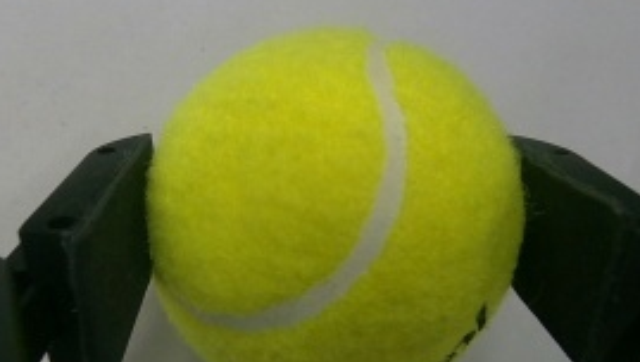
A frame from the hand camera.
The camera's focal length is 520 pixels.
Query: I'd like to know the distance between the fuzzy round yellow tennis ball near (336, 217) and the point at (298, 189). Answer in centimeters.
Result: That's roughly 0.7 cm.
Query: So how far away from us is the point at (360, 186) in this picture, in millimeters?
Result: The depth is 77 mm.
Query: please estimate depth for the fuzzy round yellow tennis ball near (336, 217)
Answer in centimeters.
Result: Approximately 7.7 cm.
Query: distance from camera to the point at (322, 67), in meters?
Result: Around 0.085 m.
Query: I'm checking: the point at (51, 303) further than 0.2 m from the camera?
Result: no
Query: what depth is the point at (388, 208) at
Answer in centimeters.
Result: That's 7.7 cm.
